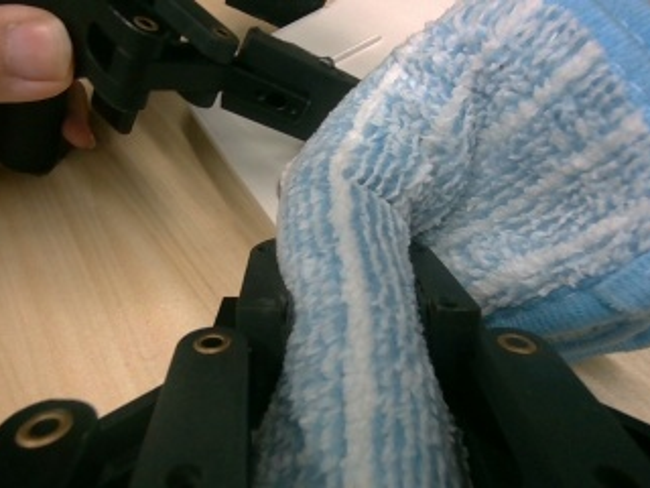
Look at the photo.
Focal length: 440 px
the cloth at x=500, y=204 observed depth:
9.7 cm.
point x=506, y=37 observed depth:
10.2 cm.
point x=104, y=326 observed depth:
14.1 cm.
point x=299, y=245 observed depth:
8.3 cm.
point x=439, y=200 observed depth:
9.6 cm.
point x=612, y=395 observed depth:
10.7 cm.
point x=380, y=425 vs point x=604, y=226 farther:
Point x=604, y=226.
